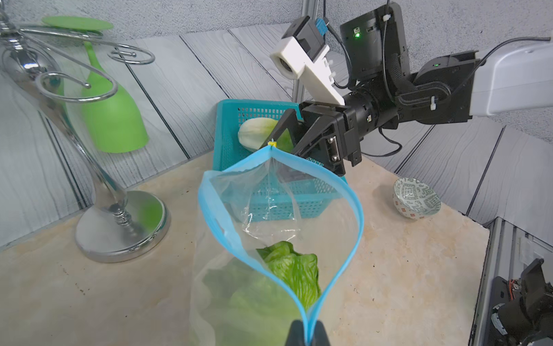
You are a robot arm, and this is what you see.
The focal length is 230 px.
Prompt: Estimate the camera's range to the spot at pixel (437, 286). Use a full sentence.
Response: Seen from the camera, the spot at pixel (437, 286) lies at a depth of 41.0 centimeters.

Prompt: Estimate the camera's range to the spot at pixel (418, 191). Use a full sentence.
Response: Seen from the camera, the spot at pixel (418, 191) lies at a depth of 54.3 centimeters.

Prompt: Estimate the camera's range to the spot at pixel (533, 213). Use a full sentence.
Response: Seen from the camera, the spot at pixel (533, 213) lies at a depth of 50.6 centimeters.

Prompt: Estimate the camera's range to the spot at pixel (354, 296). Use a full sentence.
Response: Seen from the camera, the spot at pixel (354, 296) lies at a depth of 38.8 centimeters.

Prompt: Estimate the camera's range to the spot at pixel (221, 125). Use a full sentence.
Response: Seen from the camera, the spot at pixel (221, 125) lies at a depth of 54.5 centimeters.

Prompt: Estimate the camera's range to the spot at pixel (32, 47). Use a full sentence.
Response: Seen from the camera, the spot at pixel (32, 47) lies at a depth of 27.2 centimeters.

